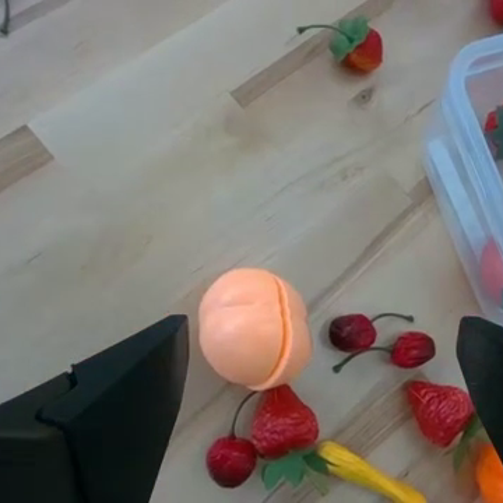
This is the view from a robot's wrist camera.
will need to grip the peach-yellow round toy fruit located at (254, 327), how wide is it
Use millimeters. That'd be about 48 millimeters.
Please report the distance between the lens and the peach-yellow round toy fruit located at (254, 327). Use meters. It's 0.191 meters away.
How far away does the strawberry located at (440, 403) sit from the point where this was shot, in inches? Maybe 9.1 inches.
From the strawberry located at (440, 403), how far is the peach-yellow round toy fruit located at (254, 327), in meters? My estimate is 0.110 meters.
